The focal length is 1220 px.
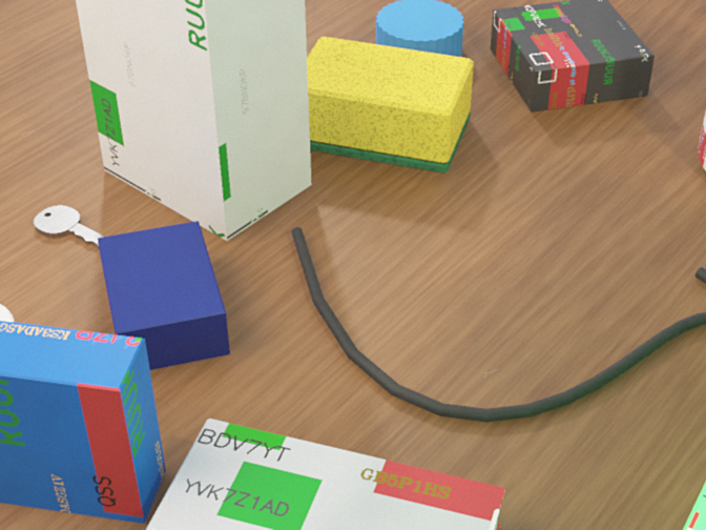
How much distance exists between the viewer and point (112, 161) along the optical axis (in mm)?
673

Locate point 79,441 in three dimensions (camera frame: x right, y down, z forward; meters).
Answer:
(-0.105, 0.067, 0.470)

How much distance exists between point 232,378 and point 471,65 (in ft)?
0.81

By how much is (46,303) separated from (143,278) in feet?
0.20

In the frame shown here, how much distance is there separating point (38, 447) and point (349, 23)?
42.4cm

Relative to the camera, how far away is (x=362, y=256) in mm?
626

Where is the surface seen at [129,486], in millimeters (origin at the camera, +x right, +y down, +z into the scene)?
(-88, 87, 482)

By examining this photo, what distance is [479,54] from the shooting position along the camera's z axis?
2.562 ft

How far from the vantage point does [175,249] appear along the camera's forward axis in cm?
58.8

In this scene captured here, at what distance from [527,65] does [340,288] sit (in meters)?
0.20

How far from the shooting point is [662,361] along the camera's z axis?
0.57 m

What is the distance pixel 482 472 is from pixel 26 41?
0.45m

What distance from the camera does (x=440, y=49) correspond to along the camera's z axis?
29.76 inches

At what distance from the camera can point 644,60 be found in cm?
72.3

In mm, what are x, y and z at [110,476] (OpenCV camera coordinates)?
(-95, 83, 480)

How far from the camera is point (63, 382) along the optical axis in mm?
450

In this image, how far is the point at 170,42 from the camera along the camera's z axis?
22.83 inches
